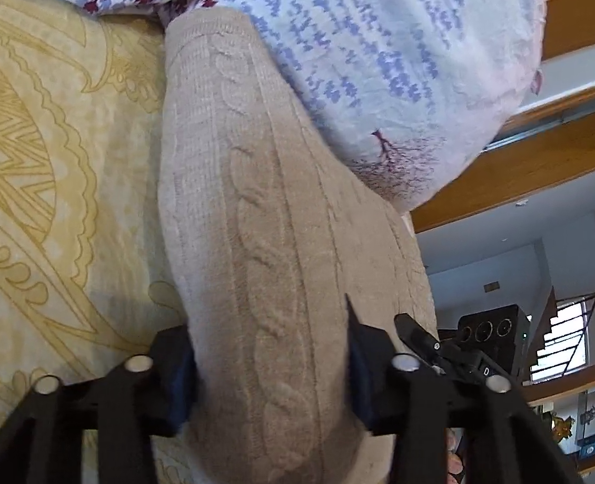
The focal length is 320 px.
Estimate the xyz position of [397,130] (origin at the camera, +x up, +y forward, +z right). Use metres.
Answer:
(0.089, 0.245, 0.083)

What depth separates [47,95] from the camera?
3.42 inches

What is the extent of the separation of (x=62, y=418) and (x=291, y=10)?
20.0 centimetres

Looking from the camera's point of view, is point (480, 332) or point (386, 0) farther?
point (480, 332)

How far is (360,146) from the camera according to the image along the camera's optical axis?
24.7 centimetres

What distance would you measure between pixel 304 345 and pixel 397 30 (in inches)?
7.67

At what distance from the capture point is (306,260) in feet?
0.33

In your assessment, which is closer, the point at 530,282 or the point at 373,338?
the point at 373,338

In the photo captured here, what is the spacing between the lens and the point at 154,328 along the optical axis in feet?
0.38

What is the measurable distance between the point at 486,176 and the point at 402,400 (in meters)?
1.72

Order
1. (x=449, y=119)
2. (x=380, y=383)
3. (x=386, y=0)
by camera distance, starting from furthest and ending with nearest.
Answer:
(x=449, y=119) > (x=386, y=0) > (x=380, y=383)

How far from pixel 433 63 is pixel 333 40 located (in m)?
0.09

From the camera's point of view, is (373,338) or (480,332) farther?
(480,332)

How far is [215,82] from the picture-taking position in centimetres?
11.0

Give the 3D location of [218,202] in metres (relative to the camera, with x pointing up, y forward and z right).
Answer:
(0.012, 0.096, -0.024)

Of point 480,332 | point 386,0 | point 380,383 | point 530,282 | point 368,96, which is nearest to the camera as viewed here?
point 380,383

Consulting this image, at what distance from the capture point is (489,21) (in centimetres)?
19.0

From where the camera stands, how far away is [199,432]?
0.09 m

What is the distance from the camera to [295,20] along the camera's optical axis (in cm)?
14.8

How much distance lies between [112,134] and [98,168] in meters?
0.02

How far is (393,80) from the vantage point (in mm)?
202

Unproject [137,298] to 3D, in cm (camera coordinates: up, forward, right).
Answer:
(-2.2, 11.1, -6.0)

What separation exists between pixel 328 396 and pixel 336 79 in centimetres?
17.9
